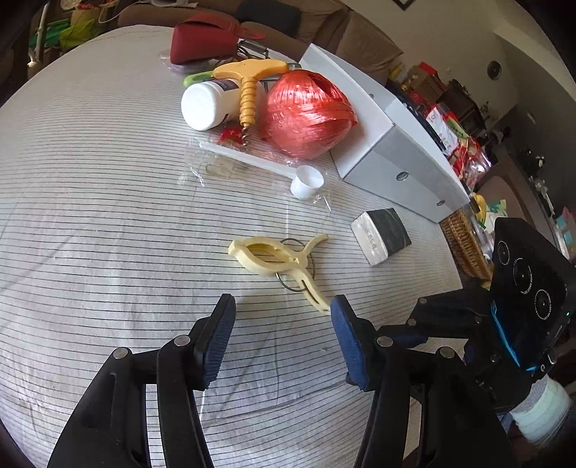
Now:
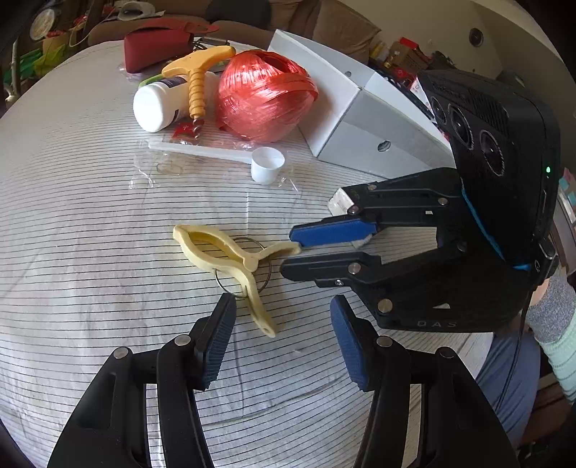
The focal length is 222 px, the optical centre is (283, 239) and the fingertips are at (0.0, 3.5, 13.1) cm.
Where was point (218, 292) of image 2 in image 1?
[262, 294]
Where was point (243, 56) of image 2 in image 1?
[297, 75]
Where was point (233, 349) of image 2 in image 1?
[273, 345]
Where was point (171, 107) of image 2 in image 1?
[223, 110]
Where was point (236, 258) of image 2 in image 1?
[284, 264]
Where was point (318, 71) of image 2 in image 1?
[353, 97]
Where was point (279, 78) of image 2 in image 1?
[329, 105]
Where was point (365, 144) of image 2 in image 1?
[387, 173]
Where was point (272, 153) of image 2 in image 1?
[314, 173]
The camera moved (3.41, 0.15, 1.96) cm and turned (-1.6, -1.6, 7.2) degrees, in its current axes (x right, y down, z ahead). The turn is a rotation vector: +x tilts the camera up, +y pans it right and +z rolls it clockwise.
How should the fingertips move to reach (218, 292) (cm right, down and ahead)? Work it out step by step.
Match in image 1: (262, 294)
Lens distortion: small
Without the rotation = (262, 294) rotated by (1.6, 1.6, -7.2) degrees = (275, 289)
Shift in x = 275 − 218 = 57 px
Pixels from centre = 275 − 283 = -8 px
Depth = (focal length × move right − pixels from centre × move ahead) ÷ shift = (222 × 3.41 − (-8) × 1.96) ÷ 57 = (757.02 − (-15.68)) ÷ 57 = 772.7 ÷ 57 = 13.6 cm
Right of the camera ≈ -4.2 cm
Down from the camera ≈ 3.5 cm
From the fingertips = (right, down, depth) − fingertips = (-4.2, 3.5, 13.6) − (0.0, 3.5, 13.1) = (-4.2, 0.0, 0.5) cm
Between the fingers? maybe
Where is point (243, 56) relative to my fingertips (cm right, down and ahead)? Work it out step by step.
Match in image 1: (297, 75)
Lens distortion: too large to triangulate
Estimated depth ≈ 14.7 cm
Right of the camera ≈ -3.5 cm
Down from the camera ≈ -16.4 cm
From the fingertips = (right, down, depth) − fingertips = (-3.5, -16.4, 14.7) − (0.0, 3.5, 13.1) = (-3.5, -19.9, 1.6) cm
Between the fingers? no
